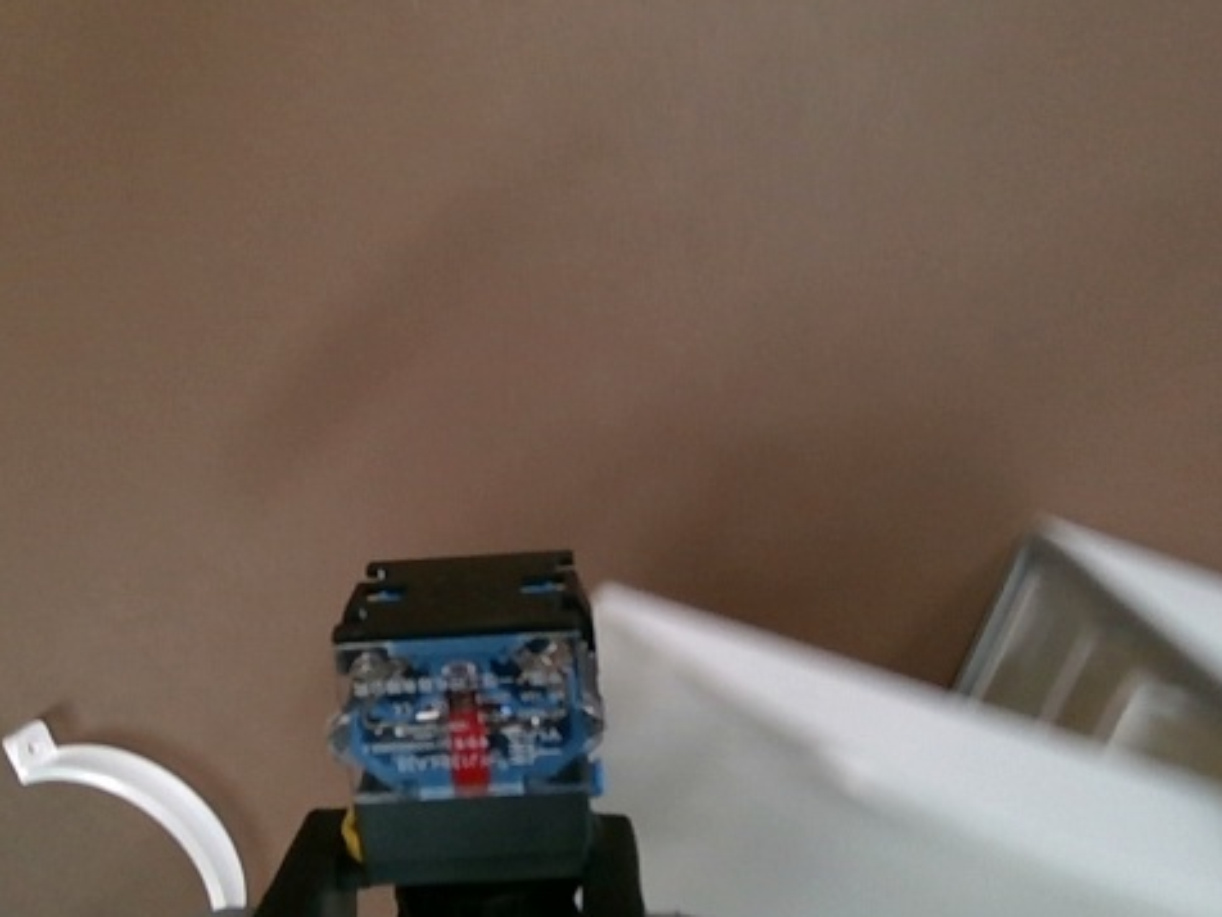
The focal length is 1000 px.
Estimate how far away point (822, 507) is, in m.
0.426
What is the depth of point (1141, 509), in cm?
40.2
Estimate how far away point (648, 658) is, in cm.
20.8
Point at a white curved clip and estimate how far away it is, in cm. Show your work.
Position in the image: (116, 771)
Opposite edges: (22, 729), (241, 871)
Size in the image = √((241 − 22)² + (871 − 729)²) = 261 px
Actual size ≈ 14.0 cm
Depth = focal length × actual size ÷ size in the image = 1000 × 14.0 ÷ 261 = 53.6 cm
